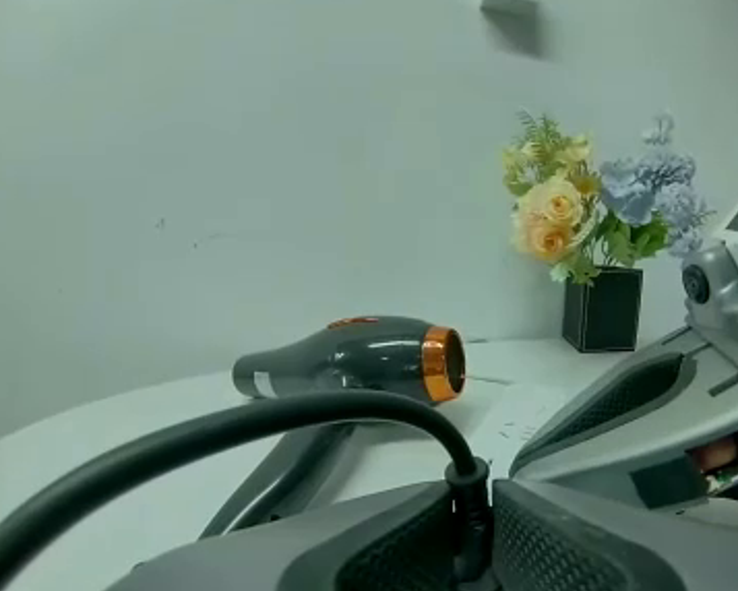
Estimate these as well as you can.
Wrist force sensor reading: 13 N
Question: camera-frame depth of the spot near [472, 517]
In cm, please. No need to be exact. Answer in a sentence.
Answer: I'd say 9 centimeters.

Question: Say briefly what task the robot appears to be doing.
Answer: Reaching toward a hair dryer

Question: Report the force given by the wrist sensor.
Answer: The wrist force sensor reads 13 N.

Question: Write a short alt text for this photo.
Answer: Hair dryer and flowers on a white table

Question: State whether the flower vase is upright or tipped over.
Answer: Upright

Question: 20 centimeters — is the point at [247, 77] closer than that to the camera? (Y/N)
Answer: N

